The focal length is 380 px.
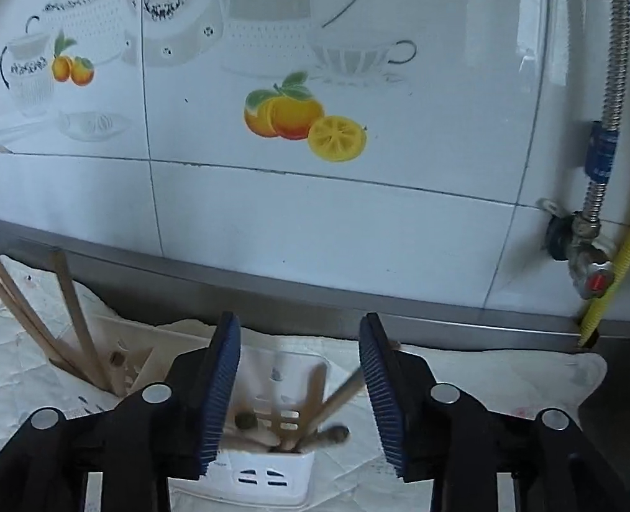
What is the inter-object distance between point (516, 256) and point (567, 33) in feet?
0.643

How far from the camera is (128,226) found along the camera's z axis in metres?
0.379

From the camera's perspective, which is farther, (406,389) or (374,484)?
(374,484)

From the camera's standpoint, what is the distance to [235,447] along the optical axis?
0.712ft

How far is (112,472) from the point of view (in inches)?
2.17

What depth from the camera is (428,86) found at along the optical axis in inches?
10.03

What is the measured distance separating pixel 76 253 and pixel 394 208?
354 mm

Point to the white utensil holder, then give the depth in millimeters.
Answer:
[272,475], 241 millimeters

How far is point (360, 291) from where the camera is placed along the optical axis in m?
0.362

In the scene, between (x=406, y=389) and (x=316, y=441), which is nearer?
(x=406, y=389)

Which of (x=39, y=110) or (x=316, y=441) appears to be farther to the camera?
(x=39, y=110)

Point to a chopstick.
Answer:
[337,401]

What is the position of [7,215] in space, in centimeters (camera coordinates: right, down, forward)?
(-44.9, -4.9, 42.5)

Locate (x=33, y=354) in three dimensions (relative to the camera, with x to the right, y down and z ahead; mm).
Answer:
(-348, 131, 372)

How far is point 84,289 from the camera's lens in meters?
0.396

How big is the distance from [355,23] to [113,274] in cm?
35.2

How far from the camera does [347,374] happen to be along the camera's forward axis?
1.207 feet

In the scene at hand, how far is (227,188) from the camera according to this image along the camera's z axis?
33.2 cm
